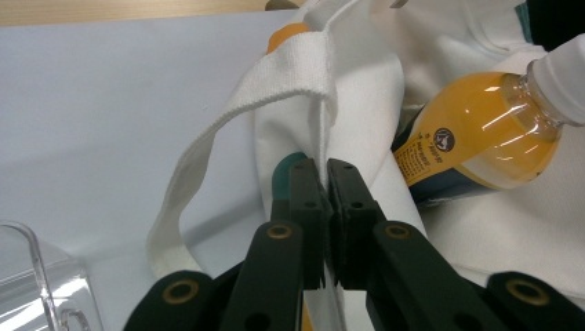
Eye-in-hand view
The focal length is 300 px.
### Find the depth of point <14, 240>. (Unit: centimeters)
About 16.1 centimeters from the camera.

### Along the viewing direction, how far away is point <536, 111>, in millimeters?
I'd say 120 millimeters.

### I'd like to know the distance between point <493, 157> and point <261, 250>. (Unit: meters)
roughly 0.113 meters

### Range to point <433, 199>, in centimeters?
I'd say 17.0 centimeters.

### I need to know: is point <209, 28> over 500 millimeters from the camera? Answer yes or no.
no

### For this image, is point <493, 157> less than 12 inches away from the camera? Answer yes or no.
yes

